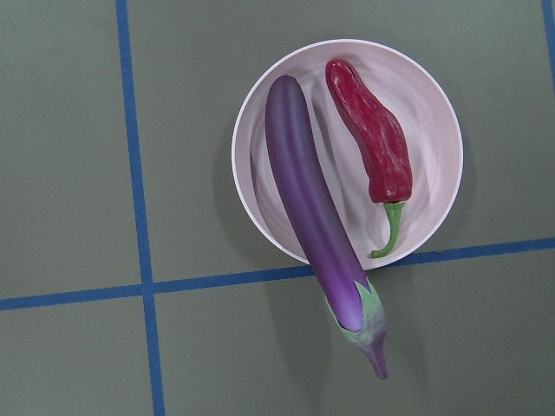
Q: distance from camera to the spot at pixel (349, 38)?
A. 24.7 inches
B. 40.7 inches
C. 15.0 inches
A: C.
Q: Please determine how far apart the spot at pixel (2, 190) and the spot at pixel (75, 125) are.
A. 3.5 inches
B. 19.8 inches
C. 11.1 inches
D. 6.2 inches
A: A.
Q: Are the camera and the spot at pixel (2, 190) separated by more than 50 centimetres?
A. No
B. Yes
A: A.
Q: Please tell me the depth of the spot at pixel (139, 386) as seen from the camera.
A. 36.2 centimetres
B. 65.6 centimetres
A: A.
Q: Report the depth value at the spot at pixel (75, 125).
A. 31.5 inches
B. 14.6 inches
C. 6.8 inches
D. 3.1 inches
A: B.
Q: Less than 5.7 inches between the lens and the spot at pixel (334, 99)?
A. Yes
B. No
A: B.
